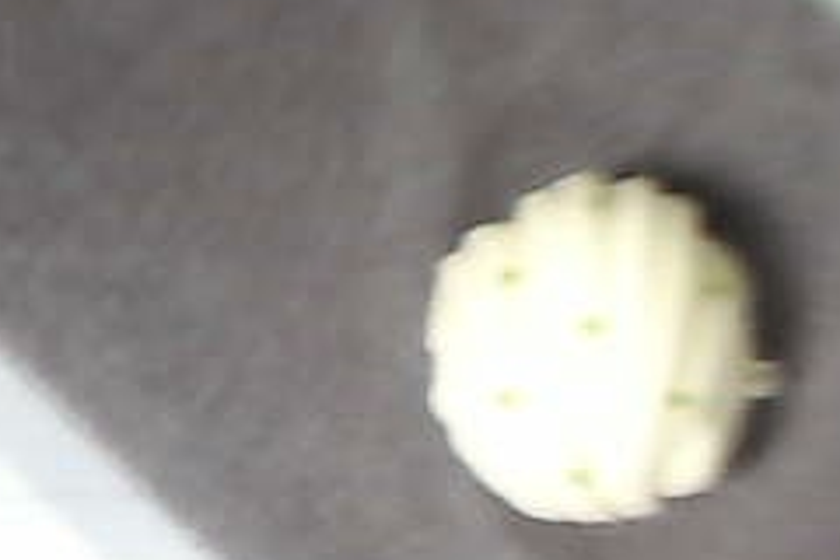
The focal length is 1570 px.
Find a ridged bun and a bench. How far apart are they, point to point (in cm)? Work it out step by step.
Ridged bun: at (596, 348), depth: about 24.7 cm
Bench: at (75, 33), depth: about 29.5 cm
Difference in the image plane: about 11.4 cm
Depth difference = 29.5 - 24.7 = 4.8 cm
Straight-line distance = sqrt(difference in the image plane^2 + depth difference^2) = sqrt(11.4^2 + 4.8^2) = 12.4 cm
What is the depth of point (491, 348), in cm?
25.2
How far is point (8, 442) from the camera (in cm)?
29.8
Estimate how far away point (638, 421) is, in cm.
24.8
